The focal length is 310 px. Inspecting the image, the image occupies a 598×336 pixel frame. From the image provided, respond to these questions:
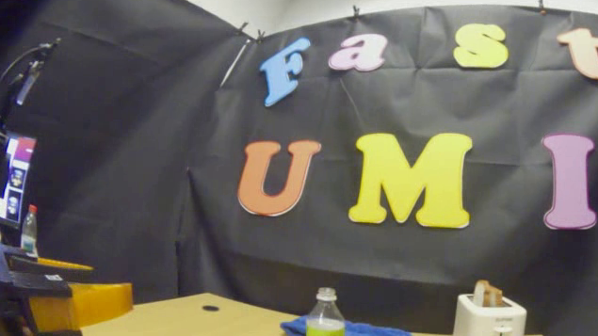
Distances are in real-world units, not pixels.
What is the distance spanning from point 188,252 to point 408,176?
1.036 meters

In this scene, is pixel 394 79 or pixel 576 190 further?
pixel 394 79

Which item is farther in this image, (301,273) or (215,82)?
(215,82)

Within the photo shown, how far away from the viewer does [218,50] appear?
5.622ft

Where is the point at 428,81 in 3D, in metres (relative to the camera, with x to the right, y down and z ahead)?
(0.439, -0.371, 0.993)

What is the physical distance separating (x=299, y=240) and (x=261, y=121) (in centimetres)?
64.2

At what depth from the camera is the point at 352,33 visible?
1.366 meters

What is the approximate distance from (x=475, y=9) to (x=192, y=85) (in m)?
1.475

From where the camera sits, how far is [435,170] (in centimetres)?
80.8

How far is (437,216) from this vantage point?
0.746 meters

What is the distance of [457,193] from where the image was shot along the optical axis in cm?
74.2

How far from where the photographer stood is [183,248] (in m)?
1.322

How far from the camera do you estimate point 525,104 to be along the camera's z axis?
74.8 cm

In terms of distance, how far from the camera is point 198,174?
1.444 meters

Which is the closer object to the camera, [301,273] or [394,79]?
[301,273]

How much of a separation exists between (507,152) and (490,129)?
10.5 cm

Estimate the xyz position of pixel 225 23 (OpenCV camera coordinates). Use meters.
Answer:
(-0.578, -1.053, 1.744)

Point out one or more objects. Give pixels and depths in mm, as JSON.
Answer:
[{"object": "bottle", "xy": [324, 331], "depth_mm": 388}]
